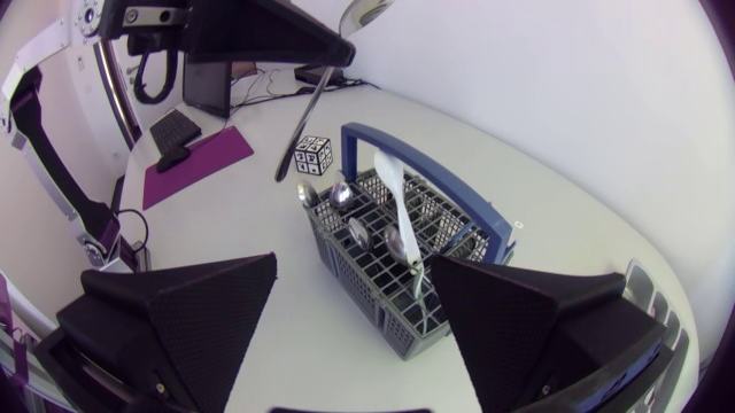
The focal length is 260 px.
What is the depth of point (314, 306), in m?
0.338
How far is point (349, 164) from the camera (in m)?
0.322
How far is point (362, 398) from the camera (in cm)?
23.8
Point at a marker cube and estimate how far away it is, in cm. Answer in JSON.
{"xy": [312, 155], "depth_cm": 52.9}
